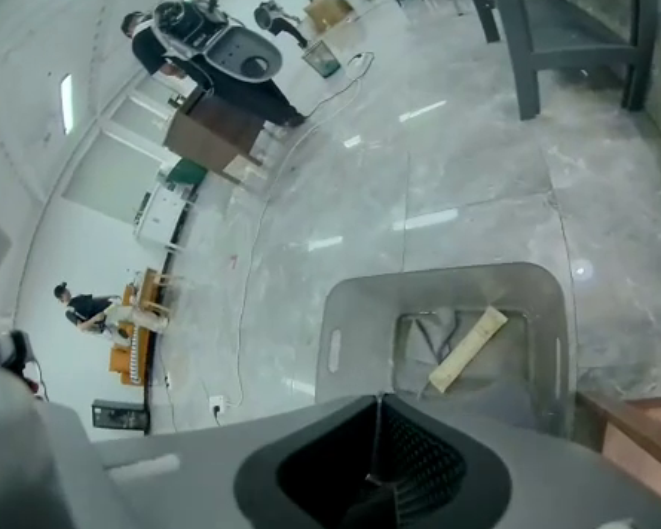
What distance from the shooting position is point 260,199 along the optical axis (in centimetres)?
149.9

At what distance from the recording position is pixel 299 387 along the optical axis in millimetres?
721

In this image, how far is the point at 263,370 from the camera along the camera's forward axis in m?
0.895

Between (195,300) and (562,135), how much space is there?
2544mm

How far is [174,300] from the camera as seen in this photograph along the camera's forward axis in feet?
9.373

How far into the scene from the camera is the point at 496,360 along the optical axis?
1.125 ft

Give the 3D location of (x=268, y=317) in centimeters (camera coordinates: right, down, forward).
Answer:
(-27.8, 22.6, 98.0)

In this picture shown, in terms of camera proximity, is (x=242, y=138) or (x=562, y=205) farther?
(x=242, y=138)

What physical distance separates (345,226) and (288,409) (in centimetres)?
69.1

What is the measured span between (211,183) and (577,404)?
4.283 metres

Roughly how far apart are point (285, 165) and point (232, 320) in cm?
98.0

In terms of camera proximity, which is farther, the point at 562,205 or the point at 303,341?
the point at 303,341

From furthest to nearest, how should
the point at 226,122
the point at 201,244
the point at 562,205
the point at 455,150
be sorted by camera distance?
the point at 201,244
the point at 226,122
the point at 455,150
the point at 562,205

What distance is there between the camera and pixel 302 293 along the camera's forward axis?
856mm

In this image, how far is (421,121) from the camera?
2.388 feet

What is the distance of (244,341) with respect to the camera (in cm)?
107.8

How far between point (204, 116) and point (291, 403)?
6.204 ft

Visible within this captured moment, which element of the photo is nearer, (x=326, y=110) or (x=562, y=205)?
(x=562, y=205)

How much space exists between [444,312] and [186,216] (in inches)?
202.70

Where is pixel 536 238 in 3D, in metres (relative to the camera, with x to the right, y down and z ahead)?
(0.440, -0.069, 0.359)

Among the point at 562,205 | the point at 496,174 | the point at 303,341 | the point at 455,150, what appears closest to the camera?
the point at 562,205

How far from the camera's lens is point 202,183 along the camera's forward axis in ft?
14.475

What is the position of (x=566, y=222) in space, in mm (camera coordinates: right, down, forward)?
(496, -108, 317)
